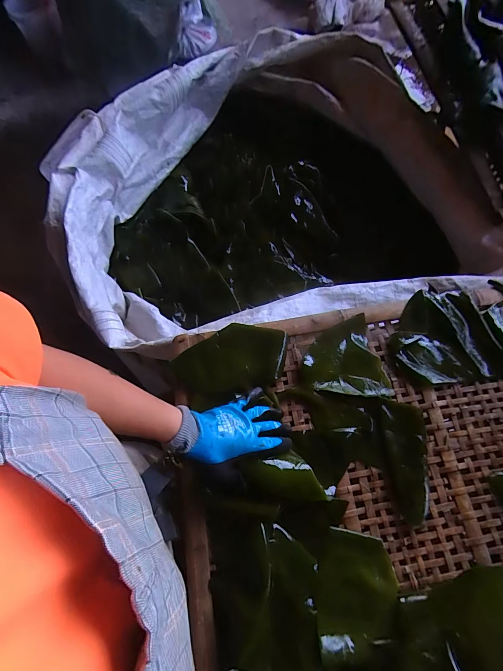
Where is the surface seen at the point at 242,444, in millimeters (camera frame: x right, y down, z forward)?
(-11, 155, 451)

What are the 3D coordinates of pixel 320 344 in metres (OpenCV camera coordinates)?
(0.128, 0.018, 0.585)

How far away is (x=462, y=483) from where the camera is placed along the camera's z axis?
49.1 cm

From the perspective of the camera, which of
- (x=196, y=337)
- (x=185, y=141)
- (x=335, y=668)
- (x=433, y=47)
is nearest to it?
(x=335, y=668)

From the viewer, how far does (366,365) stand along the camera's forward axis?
22.04 inches

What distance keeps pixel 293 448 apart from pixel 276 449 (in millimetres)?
50

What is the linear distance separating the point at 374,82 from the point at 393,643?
4.461 feet

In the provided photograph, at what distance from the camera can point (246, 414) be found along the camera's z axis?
1.596ft

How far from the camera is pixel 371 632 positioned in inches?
16.38

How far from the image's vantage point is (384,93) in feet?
3.27

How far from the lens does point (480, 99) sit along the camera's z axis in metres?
0.76

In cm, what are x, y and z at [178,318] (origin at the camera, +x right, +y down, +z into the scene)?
(-21.4, -4.6, 98.3)

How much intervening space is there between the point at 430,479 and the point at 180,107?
4.105ft

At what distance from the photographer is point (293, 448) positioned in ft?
1.66

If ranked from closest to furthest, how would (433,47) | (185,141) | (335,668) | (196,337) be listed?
(335,668) < (196,337) < (433,47) < (185,141)

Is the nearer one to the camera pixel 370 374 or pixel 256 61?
pixel 370 374

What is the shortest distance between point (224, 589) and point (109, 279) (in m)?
0.77

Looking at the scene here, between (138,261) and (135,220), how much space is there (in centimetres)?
13.6

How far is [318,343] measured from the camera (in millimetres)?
587

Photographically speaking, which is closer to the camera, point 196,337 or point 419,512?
point 419,512

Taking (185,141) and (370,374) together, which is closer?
(370,374)

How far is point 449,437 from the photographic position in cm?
52.1

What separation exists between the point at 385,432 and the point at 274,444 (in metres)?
0.19
